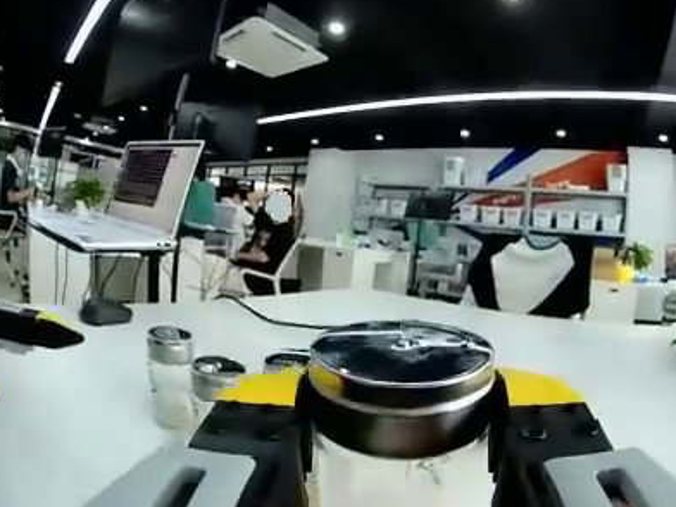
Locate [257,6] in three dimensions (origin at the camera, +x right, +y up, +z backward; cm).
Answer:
(-76.9, 201.8, -249.8)

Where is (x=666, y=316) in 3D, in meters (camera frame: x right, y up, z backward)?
(3.465, -0.843, -2.713)

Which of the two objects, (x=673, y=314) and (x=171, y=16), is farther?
(x=673, y=314)

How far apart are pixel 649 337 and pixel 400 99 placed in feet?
12.863

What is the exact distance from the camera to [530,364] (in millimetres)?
528

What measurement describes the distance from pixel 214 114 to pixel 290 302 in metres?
1.486

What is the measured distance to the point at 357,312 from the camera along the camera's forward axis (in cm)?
88.8

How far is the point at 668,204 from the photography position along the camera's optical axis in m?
3.256

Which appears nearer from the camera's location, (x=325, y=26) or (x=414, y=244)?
(x=325, y=26)

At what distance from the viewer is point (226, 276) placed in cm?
238.7

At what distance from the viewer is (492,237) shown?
124.7 cm

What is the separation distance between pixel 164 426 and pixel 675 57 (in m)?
4.036

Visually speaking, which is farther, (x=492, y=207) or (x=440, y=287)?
(x=492, y=207)

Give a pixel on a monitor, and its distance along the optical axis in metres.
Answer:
(157, 185), 0.804 metres

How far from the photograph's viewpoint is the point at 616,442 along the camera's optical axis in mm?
257

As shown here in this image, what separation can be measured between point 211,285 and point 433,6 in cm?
288.0

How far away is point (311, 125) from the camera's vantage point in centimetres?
574.3

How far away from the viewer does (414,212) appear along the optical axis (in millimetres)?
4023
